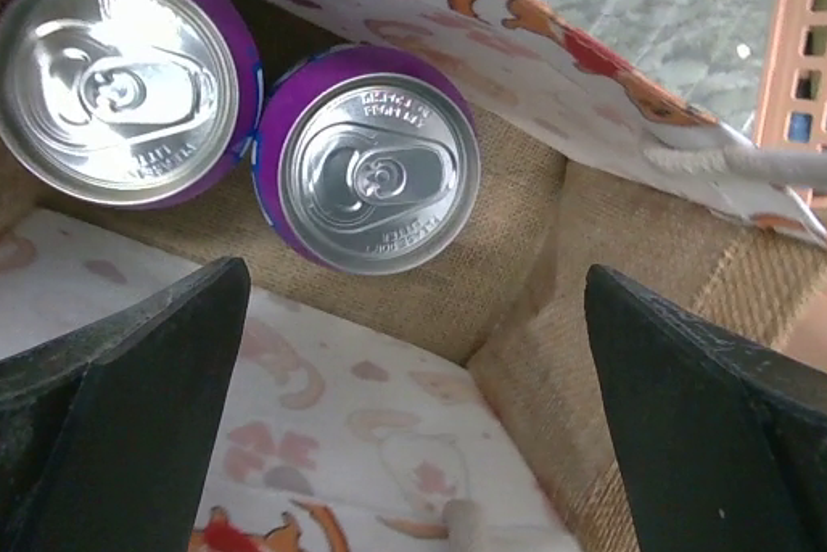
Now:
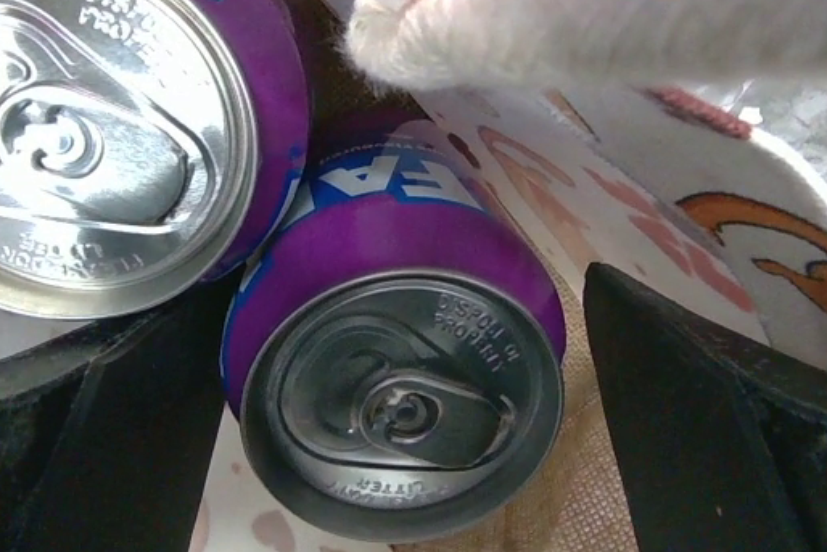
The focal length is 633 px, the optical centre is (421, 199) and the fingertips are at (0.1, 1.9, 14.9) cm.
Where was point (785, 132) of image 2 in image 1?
out of view
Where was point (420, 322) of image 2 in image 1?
[359, 117]
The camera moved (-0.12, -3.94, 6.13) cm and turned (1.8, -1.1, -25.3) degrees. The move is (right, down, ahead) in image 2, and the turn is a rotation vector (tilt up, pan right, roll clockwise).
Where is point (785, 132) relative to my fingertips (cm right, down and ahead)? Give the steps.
In image 1: out of view, so can't triangulate
Depth ≈ 22.3 cm
Right of the camera ≈ 13.0 cm
Down from the camera ≈ -2.4 cm
Offset = (right, down, depth) - fingertips = (13.0, -2.4, 22.3) - (0.1, 1.9, 14.9) = (12.9, -4.3, 7.4) cm
Is that point where the fingertips would close? no
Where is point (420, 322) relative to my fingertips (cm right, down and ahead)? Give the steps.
In image 1: (359, 117)
Lens distortion: small
Without the rotation = (359, 117) rotated by (-1.8, 1.1, 25.3) degrees = (408, 121)
Shift in y = 121 - 322 = -201 px
Pixels from centre = 121 - 199 = -78 px
Depth = (focal length · move down - pixels from centre · move ahead) / shift = (633 · (-3.94) - (-78) · 6.13) / (-201) = (-2494.02 - (-478.14)) / (-201) = -2015.88 / (-201) = 10.0 cm
Right of the camera = (x - centre x) · depth / focal length = (420 - 421) · 10.0 / 633 = 0.0 cm
Down from the camera = (y - centre y) · depth / focal length = (322 - 199) · 10.0 / 633 = 1.9 cm
Offset = (right, down, depth) - fingertips = (0.0, 1.9, 10.0) - (0.1, 1.9, 14.9) = (-0.1, 0.0, -4.9) cm
Is that point where the fingertips would close? no
